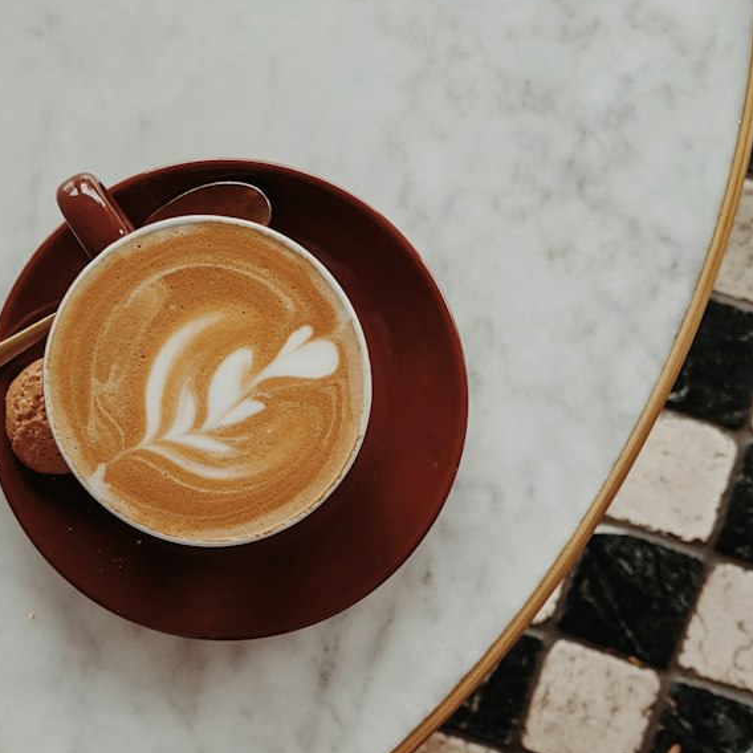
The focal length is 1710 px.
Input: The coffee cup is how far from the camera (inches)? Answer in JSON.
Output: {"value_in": 20.0}
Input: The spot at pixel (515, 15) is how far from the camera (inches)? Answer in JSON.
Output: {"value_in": 21.9}
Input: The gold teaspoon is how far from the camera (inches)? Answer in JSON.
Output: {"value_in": 21.2}
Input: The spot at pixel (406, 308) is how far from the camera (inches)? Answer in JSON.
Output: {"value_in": 21.4}
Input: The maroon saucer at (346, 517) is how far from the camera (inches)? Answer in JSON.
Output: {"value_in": 21.5}
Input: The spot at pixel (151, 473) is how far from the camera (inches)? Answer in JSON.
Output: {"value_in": 20.1}
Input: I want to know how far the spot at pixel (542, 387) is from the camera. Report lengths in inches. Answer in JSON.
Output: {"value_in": 22.1}
